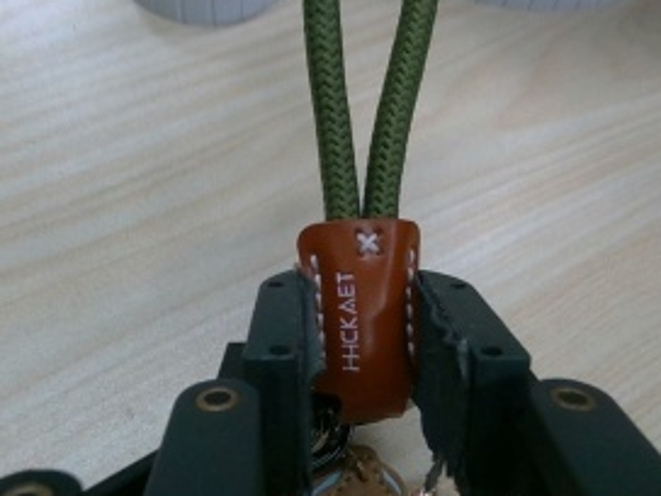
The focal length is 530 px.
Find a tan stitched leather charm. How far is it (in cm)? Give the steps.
Position in the image: (358, 251)
Endpoints: (358, 220), (358, 421)
Span in pixels = 421 - 220 = 201 px
True span ≈ 3.4 cm
Distance = focal length × true span / span in pixels = 530 × 3.4 / 201 = 9.0 cm
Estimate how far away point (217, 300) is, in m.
0.14
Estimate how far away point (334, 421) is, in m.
0.09
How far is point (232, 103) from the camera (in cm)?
16.3
